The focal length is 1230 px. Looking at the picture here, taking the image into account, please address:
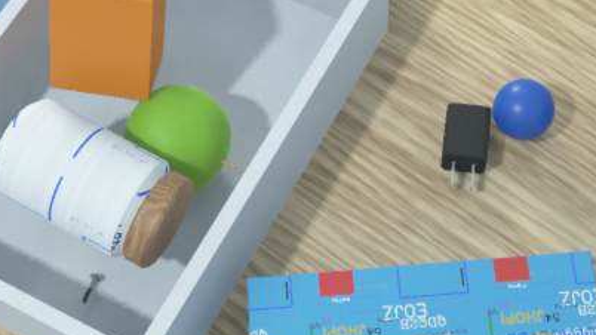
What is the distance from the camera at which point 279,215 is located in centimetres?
78.3

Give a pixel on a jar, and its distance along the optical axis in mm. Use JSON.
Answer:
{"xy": [91, 183], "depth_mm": 690}

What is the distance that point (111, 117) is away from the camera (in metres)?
0.816

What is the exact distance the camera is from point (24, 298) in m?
0.684

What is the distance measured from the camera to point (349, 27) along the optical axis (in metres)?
0.755

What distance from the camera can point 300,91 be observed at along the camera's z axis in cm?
73.6

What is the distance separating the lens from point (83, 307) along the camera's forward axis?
0.757 m

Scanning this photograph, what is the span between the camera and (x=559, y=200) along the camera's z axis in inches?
30.69

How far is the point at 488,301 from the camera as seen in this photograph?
69.4 cm

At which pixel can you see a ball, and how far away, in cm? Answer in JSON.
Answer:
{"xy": [524, 108], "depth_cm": 76.8}
